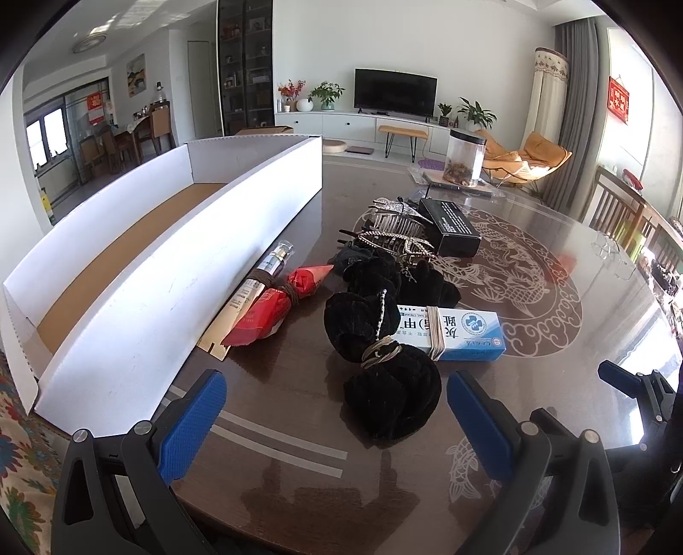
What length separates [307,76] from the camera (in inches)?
89.12

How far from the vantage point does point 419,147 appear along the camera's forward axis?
2.385 meters

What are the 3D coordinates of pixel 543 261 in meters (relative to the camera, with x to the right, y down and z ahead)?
(0.344, -0.057, 0.329)

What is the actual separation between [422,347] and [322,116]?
10.101ft

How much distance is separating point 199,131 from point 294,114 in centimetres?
219.4

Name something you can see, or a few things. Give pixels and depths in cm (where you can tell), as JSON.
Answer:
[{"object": "blue-and-white medicine box", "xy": [453, 331], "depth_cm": 20.1}, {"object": "long white cardboard tray", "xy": [171, 265], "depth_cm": 16.5}, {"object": "slim bottle", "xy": [267, 278], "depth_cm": 25.0}, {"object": "red packet", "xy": [278, 305], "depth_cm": 22.2}, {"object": "black box", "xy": [448, 226], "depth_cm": 30.6}, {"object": "clear jar", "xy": [465, 158]}]

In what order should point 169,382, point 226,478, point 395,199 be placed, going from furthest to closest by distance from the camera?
point 395,199, point 169,382, point 226,478

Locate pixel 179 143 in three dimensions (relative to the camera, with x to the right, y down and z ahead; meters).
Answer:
(-2.564, -2.520, 3.239)

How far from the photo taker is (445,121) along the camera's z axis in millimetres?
2224

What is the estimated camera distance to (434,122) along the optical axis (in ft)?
7.521

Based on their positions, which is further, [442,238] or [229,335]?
[442,238]

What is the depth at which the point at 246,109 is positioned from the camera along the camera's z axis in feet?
8.624

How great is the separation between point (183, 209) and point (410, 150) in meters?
2.667

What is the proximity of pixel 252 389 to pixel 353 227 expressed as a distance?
10.00 inches

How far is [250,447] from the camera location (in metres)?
0.157

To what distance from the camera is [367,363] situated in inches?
6.49

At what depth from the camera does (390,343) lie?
171 millimetres

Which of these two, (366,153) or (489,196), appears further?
(366,153)
